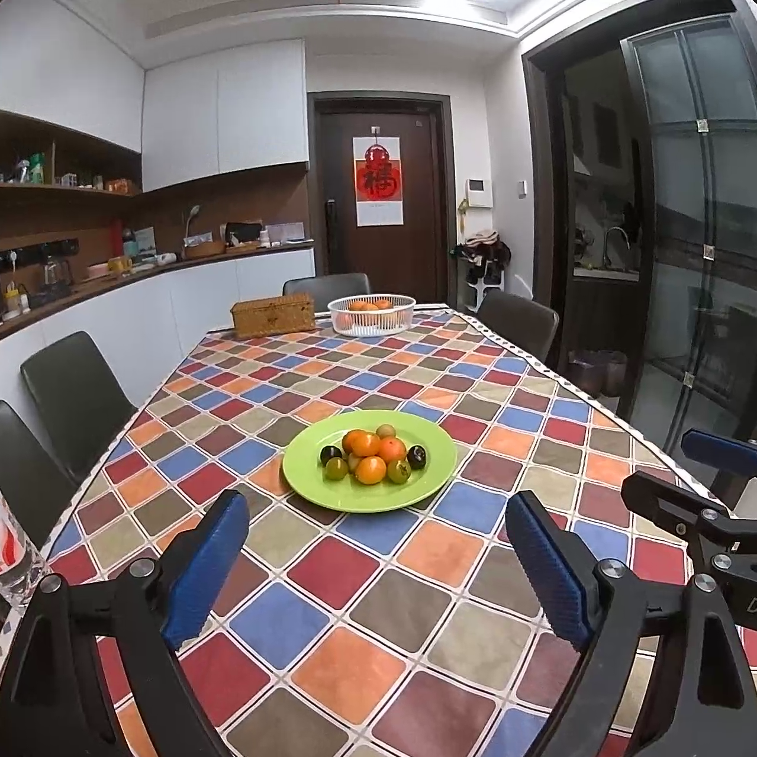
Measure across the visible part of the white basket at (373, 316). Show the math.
Actual size ~ 23.4 cm
Edges: (330, 315), (412, 315)
Apparent size = 412 - 330 = 82 px
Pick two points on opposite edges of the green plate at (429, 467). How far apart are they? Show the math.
Actual size ~ 21.8 cm
Edges: (281, 461), (456, 461)
Apparent size = 456 - 281 = 175 px
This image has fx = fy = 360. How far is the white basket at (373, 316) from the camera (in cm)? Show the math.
Depth = focal length * actual size / apparent size = 360 * 23.4 / 82 = 102.7 cm
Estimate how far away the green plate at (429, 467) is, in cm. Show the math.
Depth = focal length * actual size / apparent size = 360 * 21.8 / 175 = 44.8 cm
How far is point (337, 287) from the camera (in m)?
1.42
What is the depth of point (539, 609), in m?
0.25
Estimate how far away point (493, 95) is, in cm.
177.1
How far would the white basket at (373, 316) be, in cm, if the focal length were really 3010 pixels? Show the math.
Depth = focal length * actual size / apparent size = 3010 * 23.4 / 82 = 859.0 cm
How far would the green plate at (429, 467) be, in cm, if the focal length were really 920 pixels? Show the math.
Depth = focal length * actual size / apparent size = 920 * 21.8 / 175 = 114.6 cm
